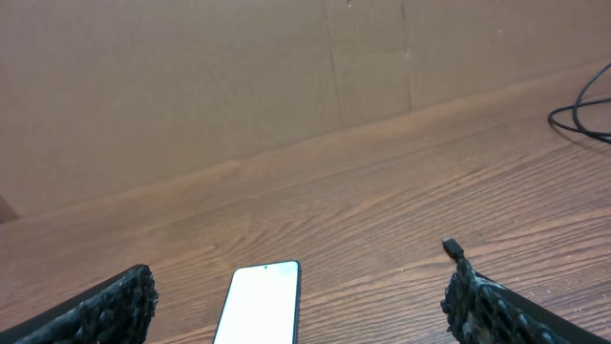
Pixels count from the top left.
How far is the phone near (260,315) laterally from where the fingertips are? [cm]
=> Left 4.2 centimetres
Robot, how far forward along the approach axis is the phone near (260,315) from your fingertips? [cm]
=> 12.8 centimetres
